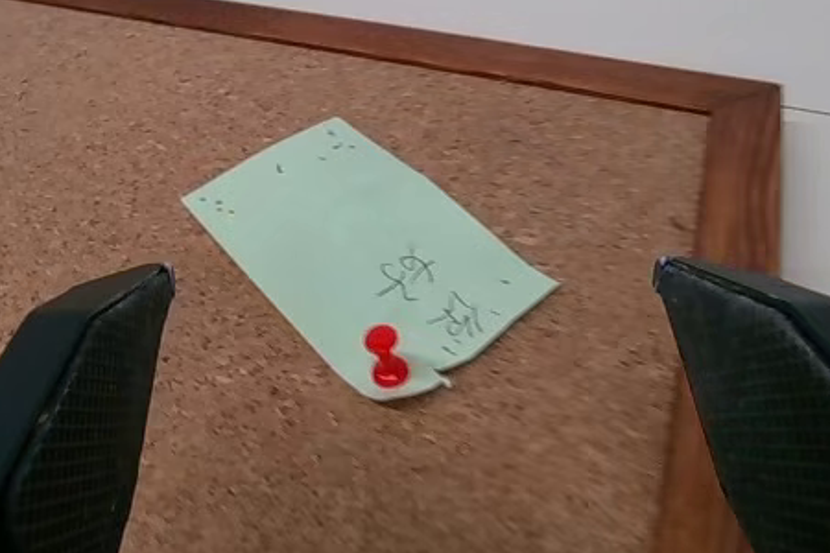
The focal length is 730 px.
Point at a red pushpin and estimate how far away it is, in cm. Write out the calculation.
Position in the image: (388, 356)
Opposite edges: (375, 327), (396, 387)
Apparent span = sqrt((396 - 375)^2 + (387 - 327)^2) = 64 px
Real span: about 1.4 cm
Depth = focal length * real span / apparent span = 730 * 1.4 / 64 = 16.0 cm
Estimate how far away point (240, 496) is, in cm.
13.3
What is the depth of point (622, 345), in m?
0.149
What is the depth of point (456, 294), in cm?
16.1
